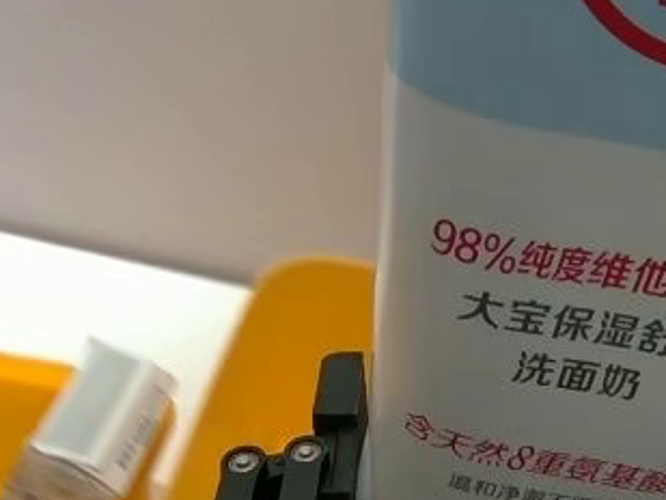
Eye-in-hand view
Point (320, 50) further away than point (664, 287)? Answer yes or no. Yes
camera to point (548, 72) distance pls 0.075 metres
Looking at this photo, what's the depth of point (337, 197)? 0.473 metres
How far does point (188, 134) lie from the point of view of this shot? 0.468 metres
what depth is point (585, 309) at 0.091 metres
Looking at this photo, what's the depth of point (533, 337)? 0.095 metres
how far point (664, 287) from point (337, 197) 0.390 metres
